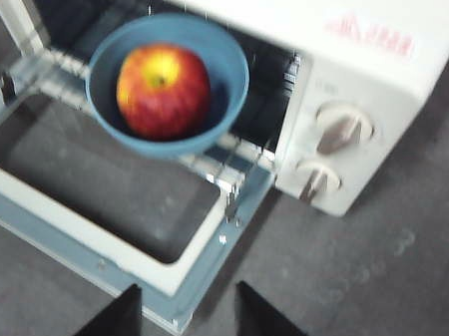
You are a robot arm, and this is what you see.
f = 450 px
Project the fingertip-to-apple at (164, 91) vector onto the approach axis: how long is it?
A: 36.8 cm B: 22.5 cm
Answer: B
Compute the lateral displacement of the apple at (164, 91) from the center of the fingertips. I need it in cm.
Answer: left by 1.7 cm
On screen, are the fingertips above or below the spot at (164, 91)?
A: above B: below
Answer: B
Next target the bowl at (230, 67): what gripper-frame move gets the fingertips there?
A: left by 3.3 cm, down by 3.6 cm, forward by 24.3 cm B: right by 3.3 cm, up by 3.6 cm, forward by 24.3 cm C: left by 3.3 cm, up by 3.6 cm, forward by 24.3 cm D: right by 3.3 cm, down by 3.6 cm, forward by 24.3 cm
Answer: B
